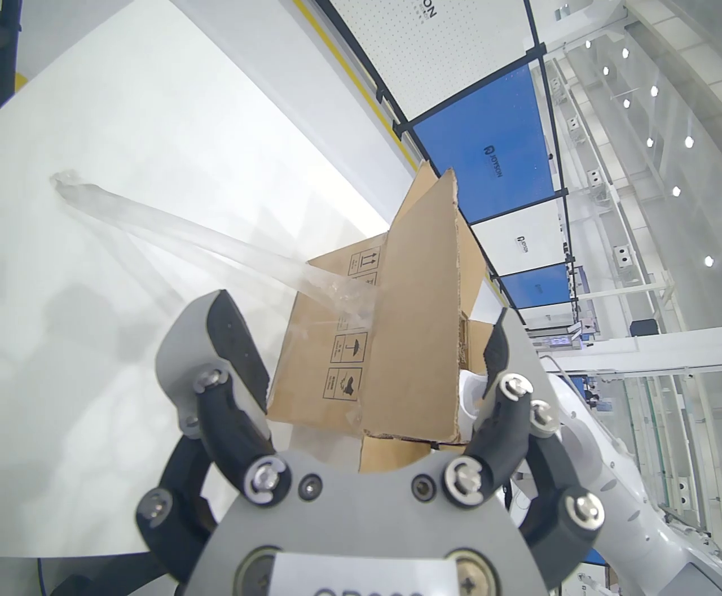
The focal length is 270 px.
Of the point at (488, 285) and the point at (119, 171), which has the smaller depth?
(A) the point at (119, 171)
(B) the point at (488, 285)
A

Length of the straight line joining the point at (119, 171) and the point at (488, 285)?
(A) 6.09 m
(B) 4.23 m
B

How far from the camera would you say the point at (525, 135) is?
(A) 1.46 m
(B) 2.17 m
B

Check the photo: how much farther is the point at (537, 96) than the point at (183, 397)?
(A) 0.35 m
(B) 1.07 m
(C) 0.61 m
(D) 1.88 m
D

